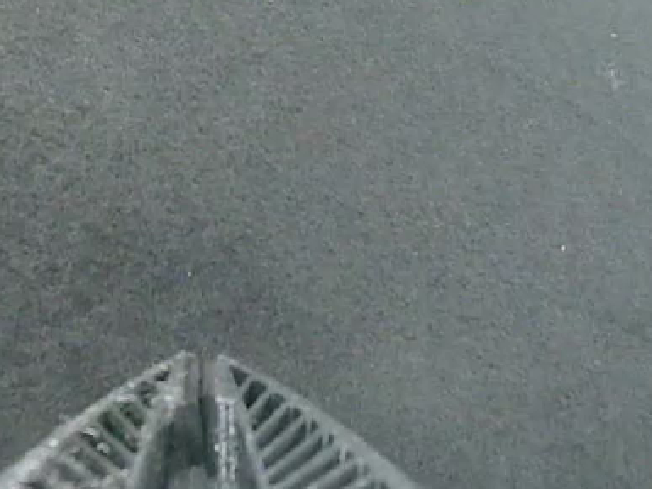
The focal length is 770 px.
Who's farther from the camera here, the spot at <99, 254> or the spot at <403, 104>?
the spot at <403, 104>
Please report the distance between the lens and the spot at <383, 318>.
19.0 cm
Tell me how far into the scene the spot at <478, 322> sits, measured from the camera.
19.7 cm
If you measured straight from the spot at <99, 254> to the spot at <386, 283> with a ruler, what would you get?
7.2 cm
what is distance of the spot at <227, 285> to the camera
18.4 cm
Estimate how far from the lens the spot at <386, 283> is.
19.6 cm
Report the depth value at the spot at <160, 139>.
20.1 cm
